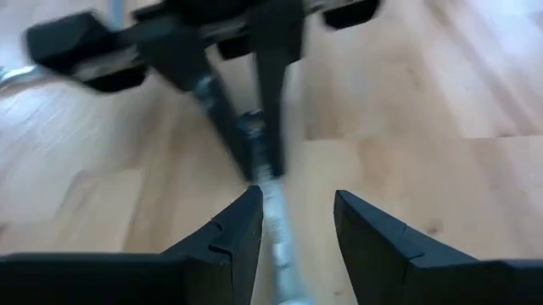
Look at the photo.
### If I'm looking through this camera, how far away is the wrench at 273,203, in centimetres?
Approximately 13.9 cm.

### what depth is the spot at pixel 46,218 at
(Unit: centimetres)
Approximately 14.7 cm.

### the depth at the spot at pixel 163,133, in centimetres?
Approximately 17.6 cm.

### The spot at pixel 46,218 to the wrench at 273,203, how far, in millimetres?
Approximately 123 mm.

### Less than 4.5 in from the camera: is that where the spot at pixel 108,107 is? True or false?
False.

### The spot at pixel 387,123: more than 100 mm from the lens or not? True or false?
True.

